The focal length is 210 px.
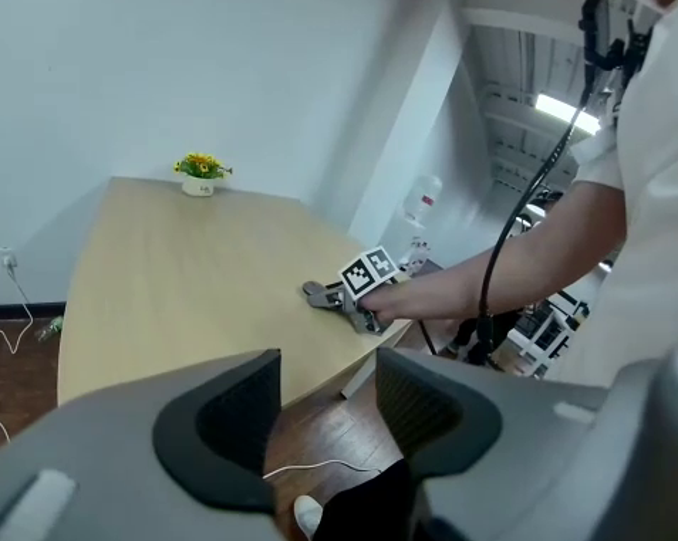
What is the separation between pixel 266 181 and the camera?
110.9cm

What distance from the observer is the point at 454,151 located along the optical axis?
2562 mm

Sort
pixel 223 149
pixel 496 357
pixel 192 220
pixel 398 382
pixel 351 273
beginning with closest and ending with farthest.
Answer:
1. pixel 398 382
2. pixel 351 273
3. pixel 192 220
4. pixel 223 149
5. pixel 496 357

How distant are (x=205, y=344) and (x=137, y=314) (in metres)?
0.129

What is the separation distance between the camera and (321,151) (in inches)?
48.80

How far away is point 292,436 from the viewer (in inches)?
33.79

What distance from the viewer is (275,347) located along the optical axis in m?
0.354

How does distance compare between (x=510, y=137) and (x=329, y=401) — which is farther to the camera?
(x=510, y=137)

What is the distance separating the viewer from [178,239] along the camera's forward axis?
0.479 metres

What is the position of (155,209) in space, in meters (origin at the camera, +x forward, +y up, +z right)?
(0.537, 0.186, -0.587)

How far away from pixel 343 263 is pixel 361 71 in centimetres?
126.8

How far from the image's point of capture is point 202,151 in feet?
2.565

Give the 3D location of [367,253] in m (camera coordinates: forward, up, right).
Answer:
(0.435, 0.035, 0.058)

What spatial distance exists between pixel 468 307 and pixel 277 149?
1153 millimetres

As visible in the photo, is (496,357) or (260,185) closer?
(260,185)

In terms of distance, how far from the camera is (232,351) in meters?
0.310

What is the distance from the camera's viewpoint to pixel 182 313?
0.321 meters

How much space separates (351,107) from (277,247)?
1.146 m

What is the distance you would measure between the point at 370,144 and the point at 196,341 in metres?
1.472

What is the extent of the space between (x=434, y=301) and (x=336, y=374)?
0.211m

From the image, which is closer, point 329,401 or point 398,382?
point 398,382

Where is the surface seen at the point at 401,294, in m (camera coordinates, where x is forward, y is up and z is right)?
(0.396, -0.046, 0.117)

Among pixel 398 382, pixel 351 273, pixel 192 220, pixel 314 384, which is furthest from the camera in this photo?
pixel 192 220
